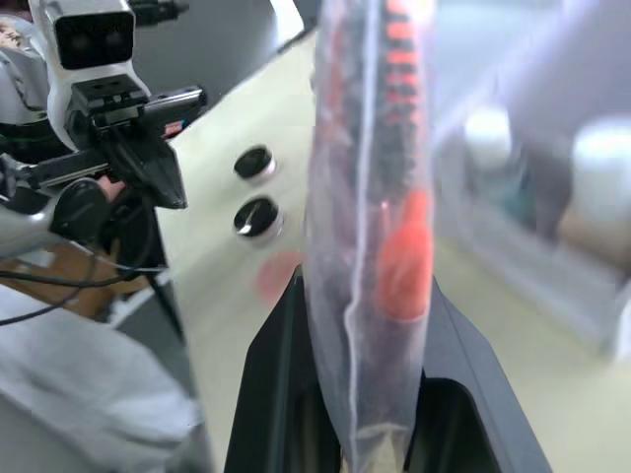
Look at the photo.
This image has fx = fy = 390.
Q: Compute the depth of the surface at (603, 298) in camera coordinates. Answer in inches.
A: Estimated at 7.3 inches.
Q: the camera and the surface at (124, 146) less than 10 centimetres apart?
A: no
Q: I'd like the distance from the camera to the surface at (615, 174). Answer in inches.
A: I'd say 6.3 inches.
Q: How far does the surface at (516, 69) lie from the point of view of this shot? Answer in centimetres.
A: The depth is 21.9 centimetres.
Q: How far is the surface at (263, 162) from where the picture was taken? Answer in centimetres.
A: Roughly 48.8 centimetres from the viewpoint.
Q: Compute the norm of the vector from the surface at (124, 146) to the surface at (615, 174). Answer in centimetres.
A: Close to 25.1 centimetres.
